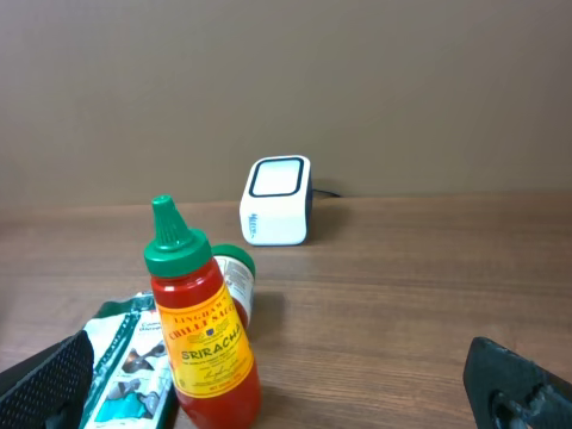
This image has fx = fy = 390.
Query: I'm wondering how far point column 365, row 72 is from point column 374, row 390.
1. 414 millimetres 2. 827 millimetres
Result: 1
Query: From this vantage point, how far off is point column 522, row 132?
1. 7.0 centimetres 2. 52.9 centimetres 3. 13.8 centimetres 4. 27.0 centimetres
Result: 2
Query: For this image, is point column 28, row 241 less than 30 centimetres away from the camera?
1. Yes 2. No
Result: 2
